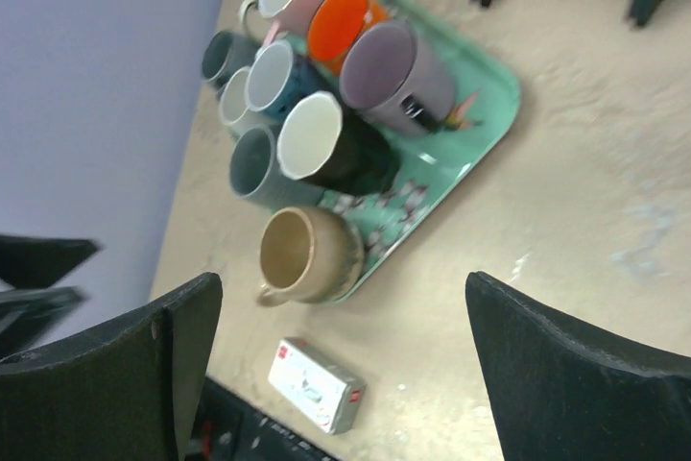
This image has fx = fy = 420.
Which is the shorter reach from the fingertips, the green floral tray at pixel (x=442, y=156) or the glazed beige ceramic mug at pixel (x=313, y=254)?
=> The glazed beige ceramic mug.
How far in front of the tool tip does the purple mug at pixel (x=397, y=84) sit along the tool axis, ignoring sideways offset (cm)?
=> 25.0 centimeters.
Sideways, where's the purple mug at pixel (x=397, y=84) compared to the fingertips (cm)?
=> Right: 4.6 centimeters.
